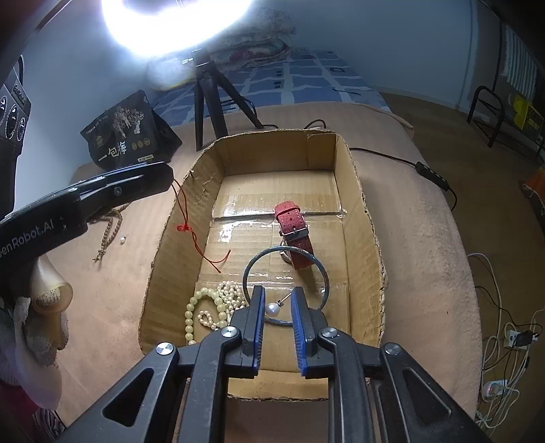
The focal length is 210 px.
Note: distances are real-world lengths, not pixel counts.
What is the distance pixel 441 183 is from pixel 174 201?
0.372 meters

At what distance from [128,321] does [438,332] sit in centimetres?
34.7

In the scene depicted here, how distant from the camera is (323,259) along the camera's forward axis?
0.202 meters

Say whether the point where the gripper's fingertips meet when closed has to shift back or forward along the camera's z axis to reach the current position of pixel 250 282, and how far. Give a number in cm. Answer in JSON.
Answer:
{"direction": "forward", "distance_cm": 7.1}

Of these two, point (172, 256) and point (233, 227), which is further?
point (233, 227)

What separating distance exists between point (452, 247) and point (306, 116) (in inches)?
13.57

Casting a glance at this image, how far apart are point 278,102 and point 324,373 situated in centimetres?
54.6

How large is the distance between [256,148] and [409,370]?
266 millimetres

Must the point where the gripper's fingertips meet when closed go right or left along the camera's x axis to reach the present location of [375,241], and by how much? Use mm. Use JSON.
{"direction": "right", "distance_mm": 73}

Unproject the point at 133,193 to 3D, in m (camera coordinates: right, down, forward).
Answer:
(-0.074, -0.023, 0.091)

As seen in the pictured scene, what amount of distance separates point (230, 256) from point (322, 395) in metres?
0.162

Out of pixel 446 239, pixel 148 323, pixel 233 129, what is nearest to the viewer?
pixel 148 323

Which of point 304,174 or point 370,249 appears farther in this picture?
point 304,174

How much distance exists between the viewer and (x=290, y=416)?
0.436ft

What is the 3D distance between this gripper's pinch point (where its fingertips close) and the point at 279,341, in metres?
0.065

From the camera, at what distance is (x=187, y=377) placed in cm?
6.3

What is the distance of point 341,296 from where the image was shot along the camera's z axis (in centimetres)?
17.7

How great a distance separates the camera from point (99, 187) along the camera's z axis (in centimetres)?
7.0

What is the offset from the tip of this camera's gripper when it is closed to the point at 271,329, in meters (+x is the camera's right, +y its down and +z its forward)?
(-0.003, 0.045, 0.042)

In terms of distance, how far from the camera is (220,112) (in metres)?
0.258

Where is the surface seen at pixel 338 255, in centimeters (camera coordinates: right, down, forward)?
(6.4, 1.8, 20.2)

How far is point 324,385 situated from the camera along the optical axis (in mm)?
116

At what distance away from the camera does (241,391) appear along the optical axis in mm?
105

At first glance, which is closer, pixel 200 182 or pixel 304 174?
pixel 200 182

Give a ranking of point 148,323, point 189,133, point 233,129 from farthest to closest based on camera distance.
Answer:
point 189,133 > point 233,129 > point 148,323

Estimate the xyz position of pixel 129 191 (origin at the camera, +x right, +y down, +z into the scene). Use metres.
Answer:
(-0.075, -0.024, 0.088)

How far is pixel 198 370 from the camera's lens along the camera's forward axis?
0.056 metres
